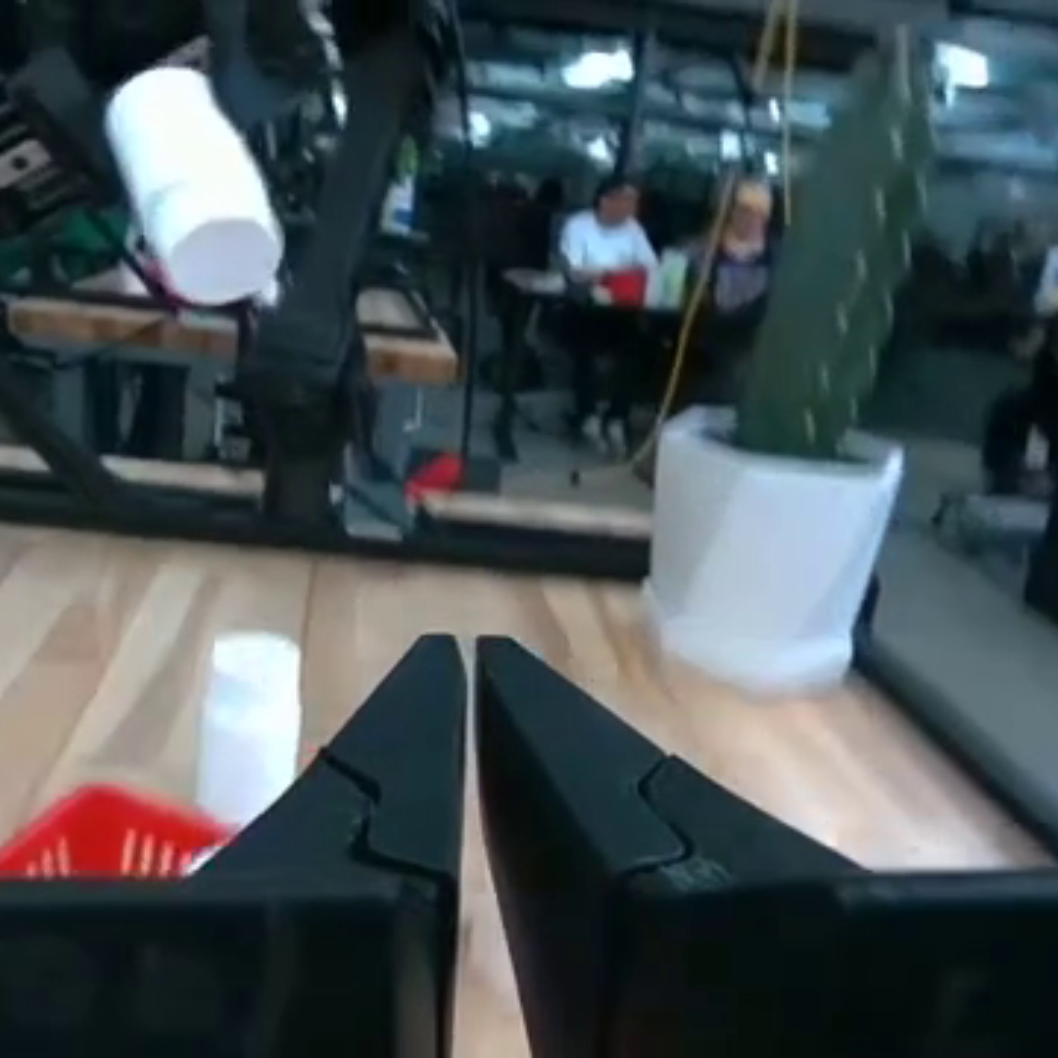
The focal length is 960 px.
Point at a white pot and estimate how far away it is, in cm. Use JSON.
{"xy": [765, 524], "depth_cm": 53.4}
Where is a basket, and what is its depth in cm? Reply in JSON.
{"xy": [104, 836], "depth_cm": 31.0}
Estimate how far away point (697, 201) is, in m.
4.147
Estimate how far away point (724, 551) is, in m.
0.550
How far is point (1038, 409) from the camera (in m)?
3.744
